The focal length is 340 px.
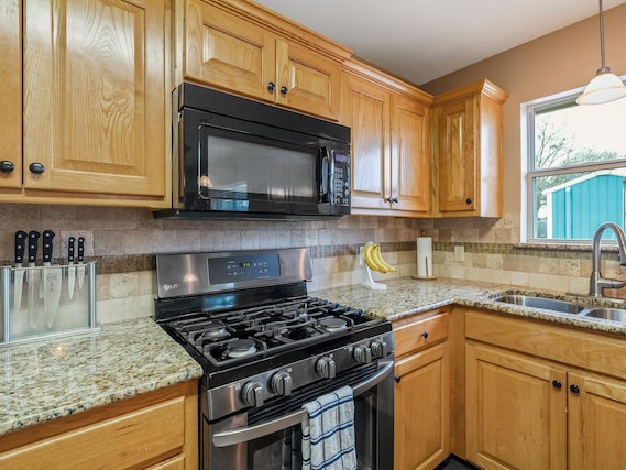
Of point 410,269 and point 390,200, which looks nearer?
point 390,200

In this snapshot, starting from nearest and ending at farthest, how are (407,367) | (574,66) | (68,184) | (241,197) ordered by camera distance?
(68,184) → (241,197) → (407,367) → (574,66)

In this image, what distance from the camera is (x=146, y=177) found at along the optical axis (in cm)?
120

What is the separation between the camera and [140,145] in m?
1.19

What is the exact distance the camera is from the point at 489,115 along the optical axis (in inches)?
84.7

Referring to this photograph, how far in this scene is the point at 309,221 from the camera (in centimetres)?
204

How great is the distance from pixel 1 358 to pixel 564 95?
2871mm

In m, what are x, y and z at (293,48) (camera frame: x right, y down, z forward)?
(-0.09, -0.82, 1.52)

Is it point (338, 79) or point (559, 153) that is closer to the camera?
point (338, 79)

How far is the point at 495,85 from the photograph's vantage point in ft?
7.36

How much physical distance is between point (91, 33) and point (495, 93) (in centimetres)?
214

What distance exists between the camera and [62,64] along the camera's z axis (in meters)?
1.05

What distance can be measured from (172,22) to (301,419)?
4.69 feet

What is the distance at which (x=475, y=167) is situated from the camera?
82.7 inches

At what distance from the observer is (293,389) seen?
3.58ft

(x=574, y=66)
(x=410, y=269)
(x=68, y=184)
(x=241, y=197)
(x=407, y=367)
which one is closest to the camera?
(x=68, y=184)

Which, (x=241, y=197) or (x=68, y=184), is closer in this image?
(x=68, y=184)

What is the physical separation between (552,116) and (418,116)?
827 mm

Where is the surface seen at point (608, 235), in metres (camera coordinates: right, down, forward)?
(1.64, 0.00, 1.87)

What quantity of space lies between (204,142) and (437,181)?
1639mm

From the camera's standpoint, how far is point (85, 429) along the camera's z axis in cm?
81

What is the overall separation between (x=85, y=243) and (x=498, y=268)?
2.33 metres

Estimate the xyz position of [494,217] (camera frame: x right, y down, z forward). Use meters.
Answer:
(1.21, -0.12, 2.26)
